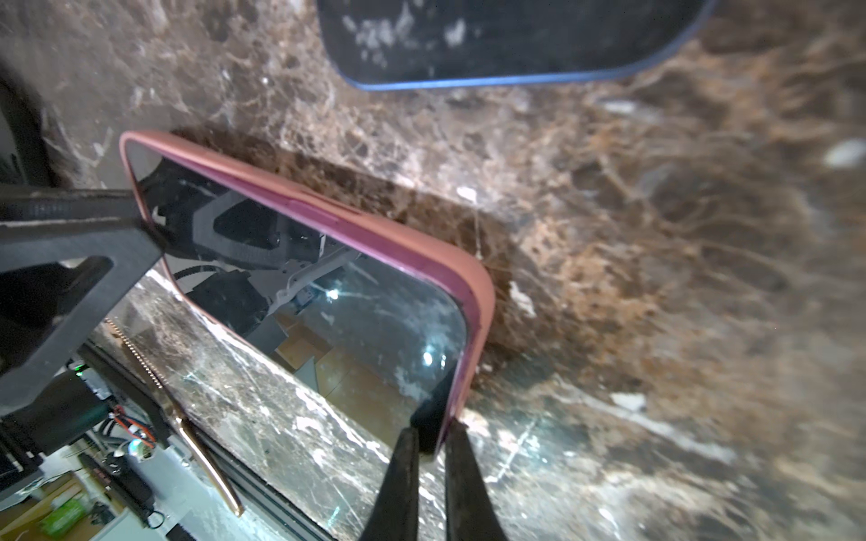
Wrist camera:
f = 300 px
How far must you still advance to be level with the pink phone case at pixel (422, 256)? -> 0.007 metres.
